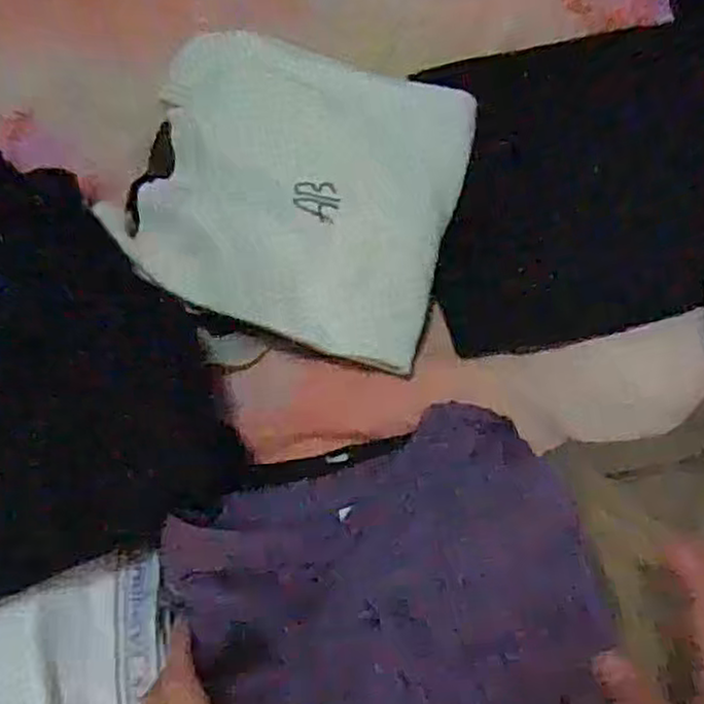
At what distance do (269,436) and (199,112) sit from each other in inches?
10.20

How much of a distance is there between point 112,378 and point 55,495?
88 millimetres

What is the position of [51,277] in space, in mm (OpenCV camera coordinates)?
(-206, -51, 507)

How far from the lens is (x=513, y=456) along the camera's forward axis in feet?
1.658

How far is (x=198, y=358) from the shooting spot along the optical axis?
0.546m

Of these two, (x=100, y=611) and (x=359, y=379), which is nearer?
(x=100, y=611)

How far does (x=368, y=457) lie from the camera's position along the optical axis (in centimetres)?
51.6

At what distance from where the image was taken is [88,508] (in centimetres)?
49.4

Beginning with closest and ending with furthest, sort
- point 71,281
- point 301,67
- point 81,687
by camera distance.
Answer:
point 81,687 → point 71,281 → point 301,67

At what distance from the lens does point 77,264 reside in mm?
515

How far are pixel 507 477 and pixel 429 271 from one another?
0.160 meters

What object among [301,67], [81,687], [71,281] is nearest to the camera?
[81,687]

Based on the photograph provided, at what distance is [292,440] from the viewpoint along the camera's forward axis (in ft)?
1.755

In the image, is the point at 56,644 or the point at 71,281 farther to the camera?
the point at 71,281

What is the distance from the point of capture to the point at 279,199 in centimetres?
55.1

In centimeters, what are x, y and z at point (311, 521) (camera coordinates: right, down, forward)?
(-2.7, 11.3, 49.1)

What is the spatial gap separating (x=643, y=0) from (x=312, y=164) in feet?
1.080

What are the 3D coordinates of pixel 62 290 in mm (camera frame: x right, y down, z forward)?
(-200, -42, 511)

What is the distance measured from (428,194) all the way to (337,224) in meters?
0.073

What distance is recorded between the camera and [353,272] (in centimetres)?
54.3

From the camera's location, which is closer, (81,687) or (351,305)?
(81,687)

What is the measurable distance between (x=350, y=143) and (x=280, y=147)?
0.176ft

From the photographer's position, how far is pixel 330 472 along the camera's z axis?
1.673 ft
